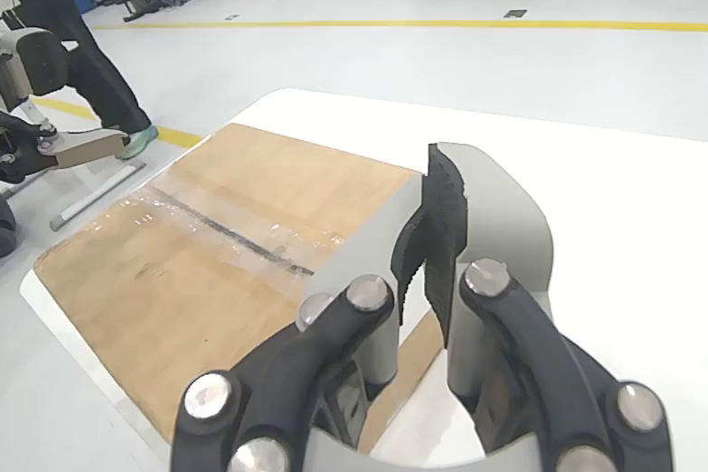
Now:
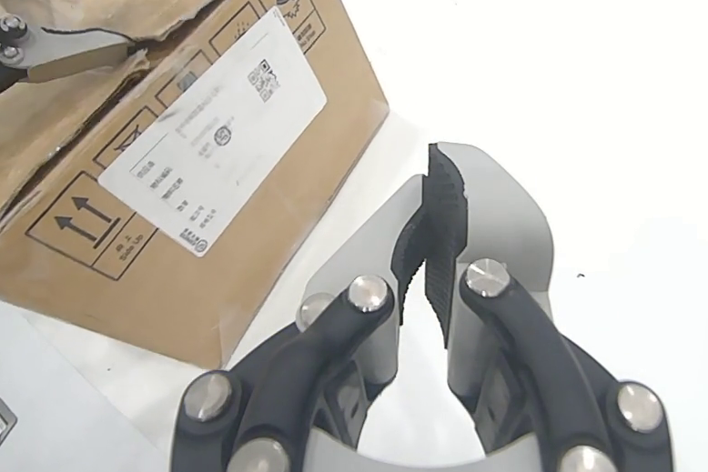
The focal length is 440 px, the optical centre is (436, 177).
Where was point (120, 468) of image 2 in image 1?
out of view
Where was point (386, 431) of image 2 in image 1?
out of view
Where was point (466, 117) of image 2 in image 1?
hidden
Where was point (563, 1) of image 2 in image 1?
[593, 198]
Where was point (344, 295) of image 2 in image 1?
on the gripper
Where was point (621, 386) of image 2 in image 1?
on the gripper
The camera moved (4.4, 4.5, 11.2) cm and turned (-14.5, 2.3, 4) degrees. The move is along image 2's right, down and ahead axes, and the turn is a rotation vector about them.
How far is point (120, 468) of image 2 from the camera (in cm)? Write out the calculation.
Same point in image 1: out of view, so can't triangulate
Depth ≈ 84.6 cm
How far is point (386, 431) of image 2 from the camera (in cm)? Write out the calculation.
Same point in image 1: out of view, so can't triangulate
Depth ≈ 24.0 cm
